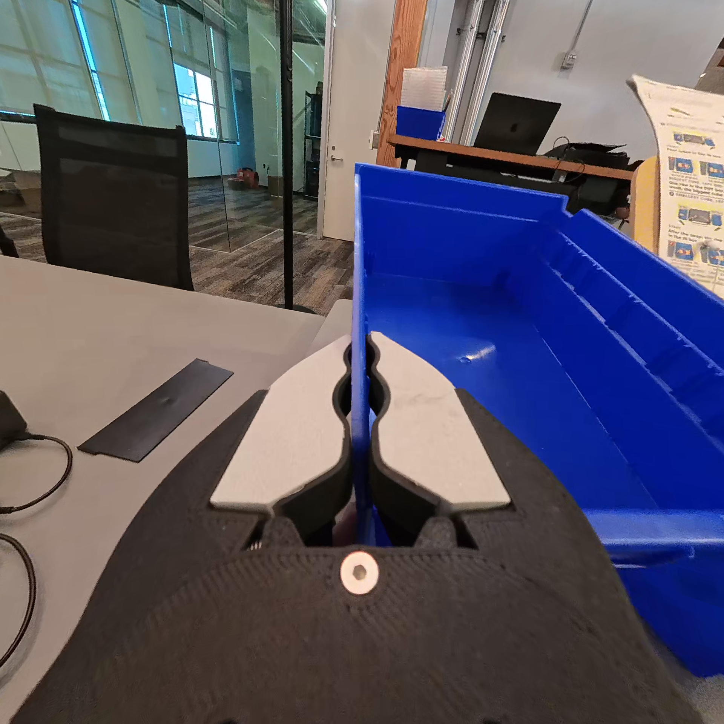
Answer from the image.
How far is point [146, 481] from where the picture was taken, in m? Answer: 0.323 metres
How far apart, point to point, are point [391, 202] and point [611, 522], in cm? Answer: 28.2 centimetres
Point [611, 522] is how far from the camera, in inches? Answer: 4.3 inches
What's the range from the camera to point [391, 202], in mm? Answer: 288 millimetres
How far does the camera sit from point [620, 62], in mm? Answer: 3182 millimetres
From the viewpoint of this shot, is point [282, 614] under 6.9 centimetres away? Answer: yes
